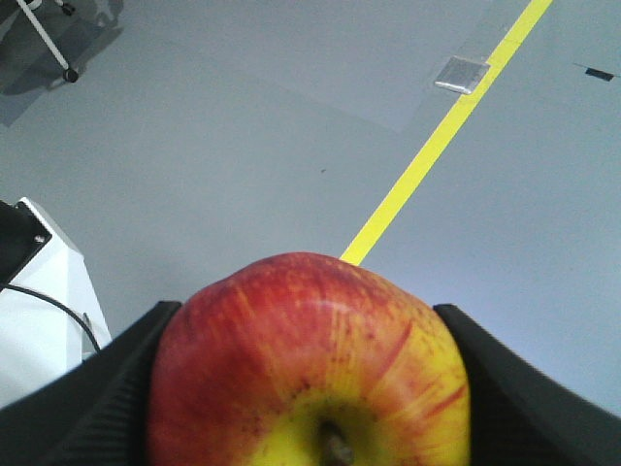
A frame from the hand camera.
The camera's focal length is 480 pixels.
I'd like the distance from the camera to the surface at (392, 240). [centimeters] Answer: about 123.7 centimeters
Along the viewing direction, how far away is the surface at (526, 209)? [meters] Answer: about 1.156 meters
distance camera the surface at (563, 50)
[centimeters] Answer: about 134.1 centimeters
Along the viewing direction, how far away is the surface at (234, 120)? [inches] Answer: about 65.6 inches
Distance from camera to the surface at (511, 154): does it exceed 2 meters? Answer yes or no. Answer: no
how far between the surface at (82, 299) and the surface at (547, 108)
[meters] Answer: about 1.202 meters
